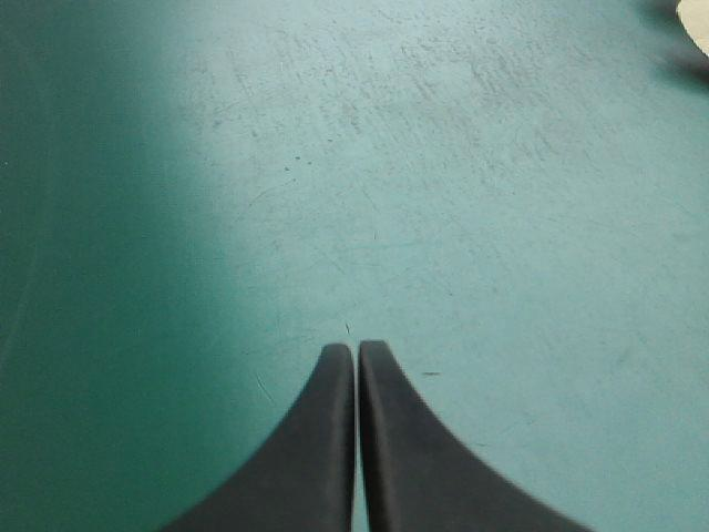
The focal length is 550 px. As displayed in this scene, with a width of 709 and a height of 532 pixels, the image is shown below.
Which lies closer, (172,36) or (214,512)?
(214,512)

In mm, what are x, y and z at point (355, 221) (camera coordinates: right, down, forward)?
(3, -11, 353)

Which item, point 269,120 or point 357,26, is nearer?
point 269,120

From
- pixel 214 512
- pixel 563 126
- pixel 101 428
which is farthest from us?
pixel 563 126

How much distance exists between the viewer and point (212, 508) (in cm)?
6.3

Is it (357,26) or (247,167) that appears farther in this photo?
(357,26)

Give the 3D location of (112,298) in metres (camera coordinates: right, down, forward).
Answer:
(-0.137, 0.035, 0.318)

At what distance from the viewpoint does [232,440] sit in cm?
26.3

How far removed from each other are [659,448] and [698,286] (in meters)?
0.107

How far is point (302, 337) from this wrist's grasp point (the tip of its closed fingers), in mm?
182

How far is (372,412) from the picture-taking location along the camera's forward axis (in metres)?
0.088

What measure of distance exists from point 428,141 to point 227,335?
0.204 meters

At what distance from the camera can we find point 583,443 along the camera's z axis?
259mm

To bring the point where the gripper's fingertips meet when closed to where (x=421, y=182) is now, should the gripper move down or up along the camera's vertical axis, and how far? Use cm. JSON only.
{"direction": "up", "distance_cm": 7.0}

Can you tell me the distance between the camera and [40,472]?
25.5 cm

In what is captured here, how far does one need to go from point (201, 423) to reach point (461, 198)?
211 millimetres

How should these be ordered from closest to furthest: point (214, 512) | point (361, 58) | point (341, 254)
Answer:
point (214, 512) < point (341, 254) < point (361, 58)

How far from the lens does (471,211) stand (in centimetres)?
35.7

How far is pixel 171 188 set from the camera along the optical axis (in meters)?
0.376

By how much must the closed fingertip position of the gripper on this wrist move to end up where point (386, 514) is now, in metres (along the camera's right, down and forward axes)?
(0.003, 0.000, -0.058)

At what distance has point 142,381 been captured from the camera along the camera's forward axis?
11.17 inches

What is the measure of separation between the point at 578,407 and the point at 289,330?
0.152m

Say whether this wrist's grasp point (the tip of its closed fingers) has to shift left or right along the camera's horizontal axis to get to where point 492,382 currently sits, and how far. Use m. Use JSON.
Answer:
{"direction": "right", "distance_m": 0.071}

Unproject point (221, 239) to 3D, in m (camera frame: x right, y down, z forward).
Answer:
(-0.081, 0.001, 0.345)

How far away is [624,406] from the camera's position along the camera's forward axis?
0.270m

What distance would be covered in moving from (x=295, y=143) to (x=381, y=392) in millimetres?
331

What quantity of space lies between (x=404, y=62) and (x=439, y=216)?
0.592 ft
